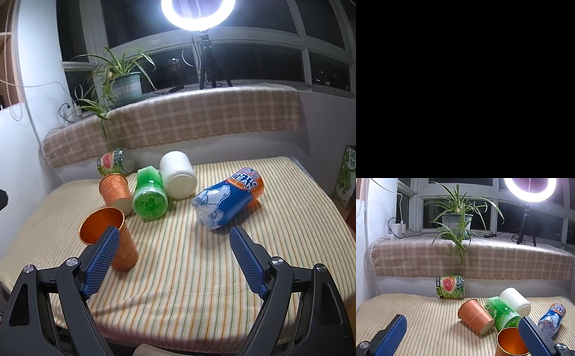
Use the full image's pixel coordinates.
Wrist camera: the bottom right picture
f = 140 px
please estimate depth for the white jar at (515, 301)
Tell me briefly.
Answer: It's 371mm away.
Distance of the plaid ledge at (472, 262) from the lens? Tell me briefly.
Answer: Maybe 507mm.
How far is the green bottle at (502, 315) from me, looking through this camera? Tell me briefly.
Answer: Depth: 319mm.
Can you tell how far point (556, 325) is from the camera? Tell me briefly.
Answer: I'd say 272mm.
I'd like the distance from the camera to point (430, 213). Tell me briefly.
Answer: About 1184mm from the camera.
